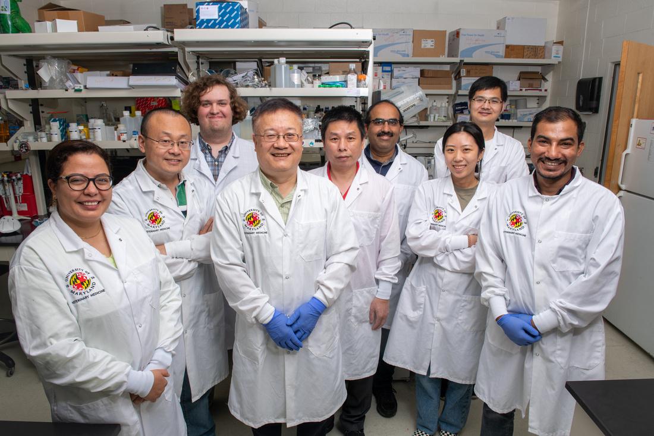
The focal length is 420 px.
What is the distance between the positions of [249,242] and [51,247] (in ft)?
1.93

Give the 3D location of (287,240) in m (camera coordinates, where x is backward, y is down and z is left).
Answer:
(-1.48, 0.08, 0.14)

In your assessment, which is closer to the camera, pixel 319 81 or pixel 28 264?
pixel 28 264

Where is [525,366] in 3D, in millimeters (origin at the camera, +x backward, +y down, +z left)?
(-1579, 556, -741)

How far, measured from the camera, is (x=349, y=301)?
1849mm

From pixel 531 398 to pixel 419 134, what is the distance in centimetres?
364

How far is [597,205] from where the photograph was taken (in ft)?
4.82

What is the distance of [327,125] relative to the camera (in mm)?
1837

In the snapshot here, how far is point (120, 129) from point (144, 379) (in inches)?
76.8

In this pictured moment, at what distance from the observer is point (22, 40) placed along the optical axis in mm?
2439

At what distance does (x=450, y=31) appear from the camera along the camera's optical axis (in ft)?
15.0

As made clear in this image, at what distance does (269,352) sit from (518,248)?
3.25 feet

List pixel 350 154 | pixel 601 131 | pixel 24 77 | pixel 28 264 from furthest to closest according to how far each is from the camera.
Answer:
pixel 601 131
pixel 24 77
pixel 350 154
pixel 28 264

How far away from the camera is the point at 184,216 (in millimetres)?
1691

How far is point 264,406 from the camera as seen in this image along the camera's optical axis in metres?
1.56

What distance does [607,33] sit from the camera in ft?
12.7

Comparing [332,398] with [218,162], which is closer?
[332,398]

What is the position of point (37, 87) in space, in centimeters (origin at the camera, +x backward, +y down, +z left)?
(-289, -89, 198)

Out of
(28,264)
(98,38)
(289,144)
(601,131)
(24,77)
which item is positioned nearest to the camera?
(28,264)

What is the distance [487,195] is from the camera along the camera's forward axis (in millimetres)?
1819

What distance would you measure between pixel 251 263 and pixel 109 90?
181cm

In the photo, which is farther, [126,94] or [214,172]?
[126,94]

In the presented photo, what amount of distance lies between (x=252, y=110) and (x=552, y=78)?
3.64 m
